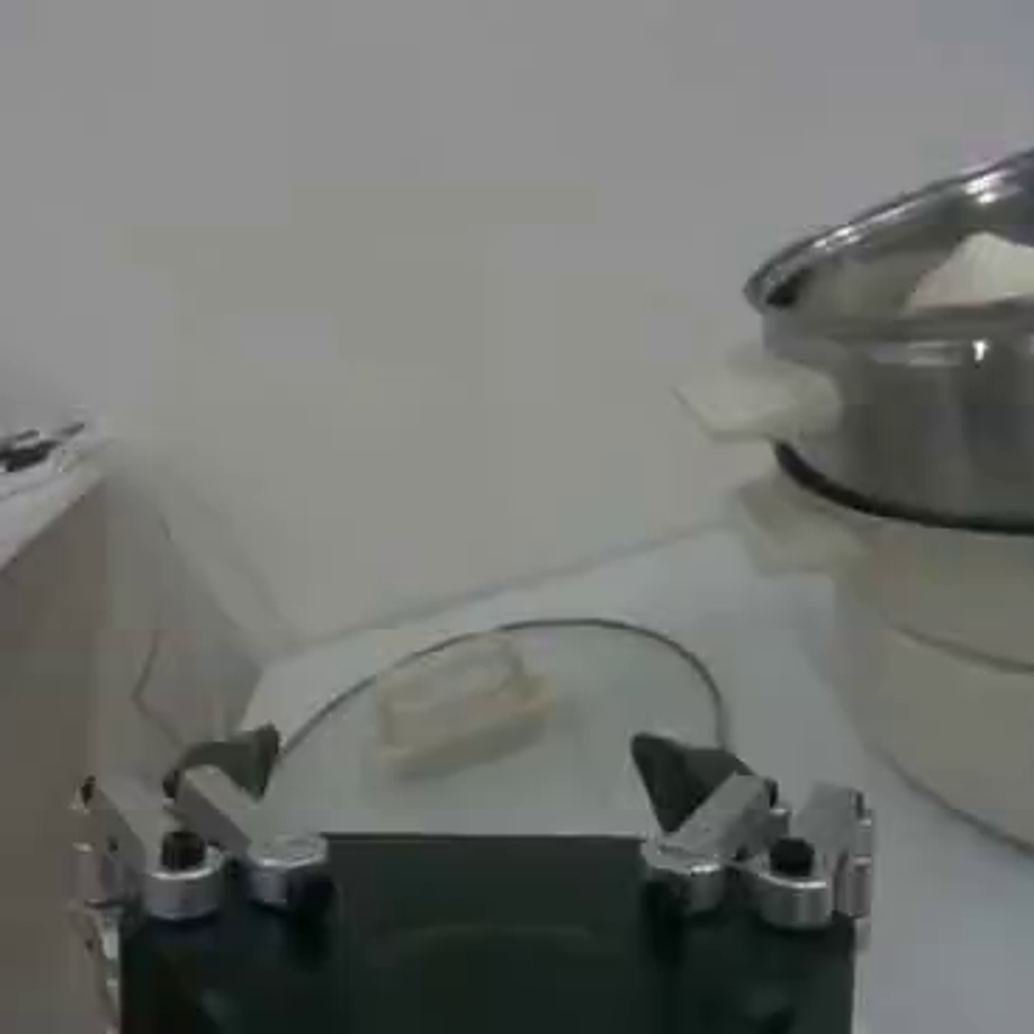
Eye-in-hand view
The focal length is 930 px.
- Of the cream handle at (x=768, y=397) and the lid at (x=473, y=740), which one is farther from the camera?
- In terms of distance to the camera, between the lid at (x=473, y=740) and the cream handle at (x=768, y=397) the larger belongs to the lid.
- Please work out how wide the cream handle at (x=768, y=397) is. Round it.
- For the cream handle at (x=768, y=397), the width is 6 cm.
